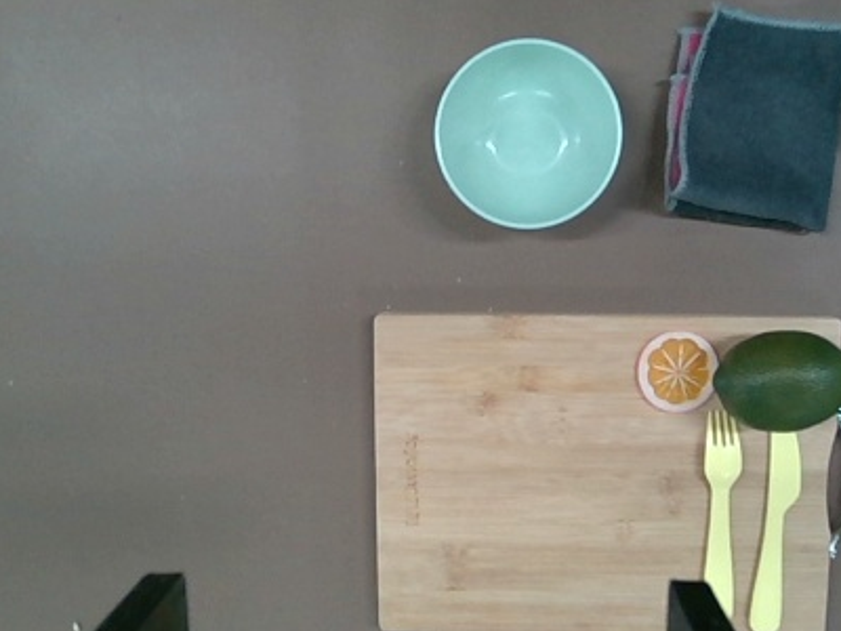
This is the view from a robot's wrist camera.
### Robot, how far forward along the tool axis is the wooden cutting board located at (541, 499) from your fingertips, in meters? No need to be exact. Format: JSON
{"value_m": 0.41}

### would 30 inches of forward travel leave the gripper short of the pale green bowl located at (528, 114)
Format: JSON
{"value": false}

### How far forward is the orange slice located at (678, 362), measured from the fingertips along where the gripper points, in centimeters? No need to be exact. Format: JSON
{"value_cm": 40}

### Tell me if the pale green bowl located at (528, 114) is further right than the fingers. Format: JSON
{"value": true}

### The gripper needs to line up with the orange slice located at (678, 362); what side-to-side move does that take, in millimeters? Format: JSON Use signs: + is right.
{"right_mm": 147}

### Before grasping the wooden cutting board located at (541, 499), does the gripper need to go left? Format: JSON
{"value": false}

